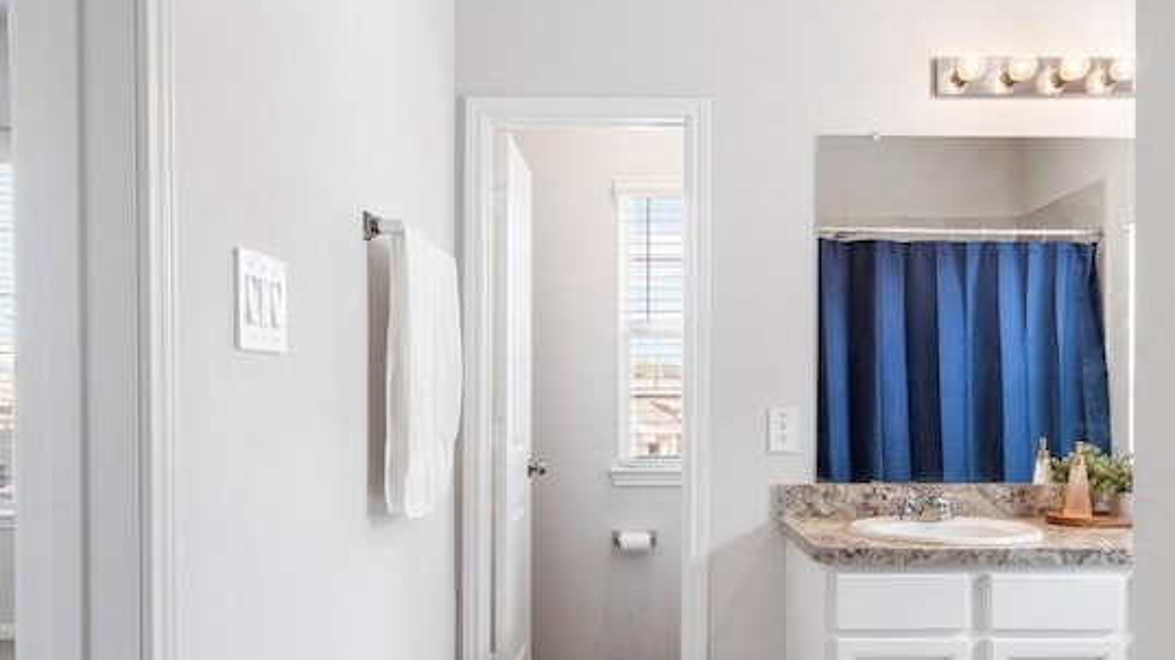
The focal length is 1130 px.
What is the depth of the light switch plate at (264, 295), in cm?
153.1
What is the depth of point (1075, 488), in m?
3.30
